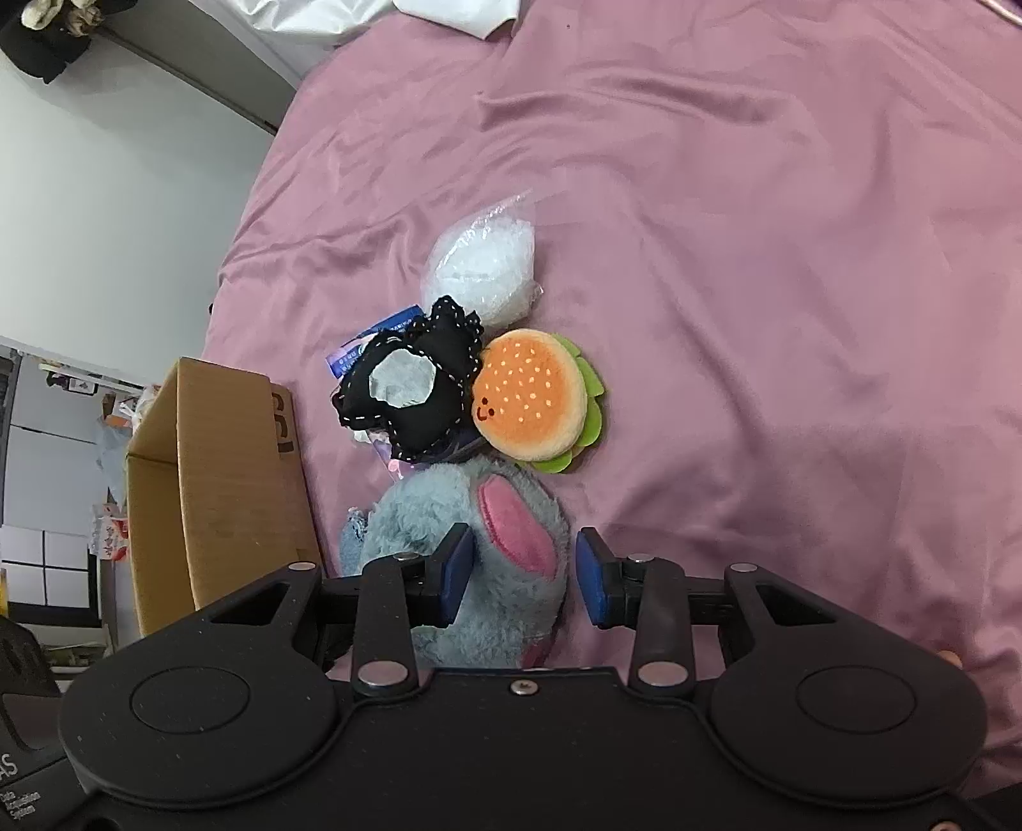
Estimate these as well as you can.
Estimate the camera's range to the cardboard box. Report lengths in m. 0.230
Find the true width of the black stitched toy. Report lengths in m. 0.051
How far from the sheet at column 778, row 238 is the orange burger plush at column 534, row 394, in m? 0.117
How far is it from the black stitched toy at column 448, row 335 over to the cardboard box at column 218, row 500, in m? 0.169
